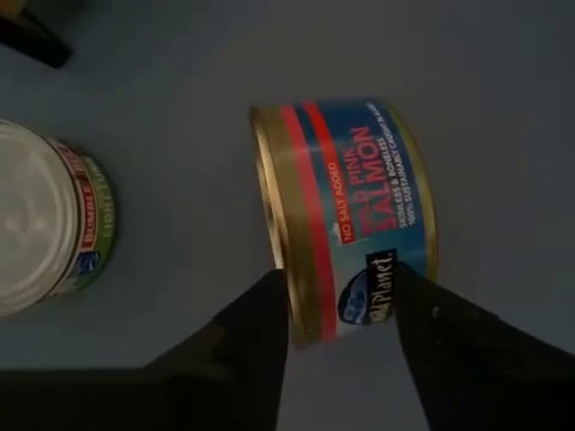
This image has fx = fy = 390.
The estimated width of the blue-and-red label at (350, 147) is 3.1 centimetres.
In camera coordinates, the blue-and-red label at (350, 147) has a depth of 10.4 centimetres.
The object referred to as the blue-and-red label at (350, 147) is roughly 6.6 centimetres long.
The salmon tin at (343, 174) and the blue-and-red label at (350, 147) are 0.8 centimetres apart.
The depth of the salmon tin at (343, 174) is 10.1 centimetres.
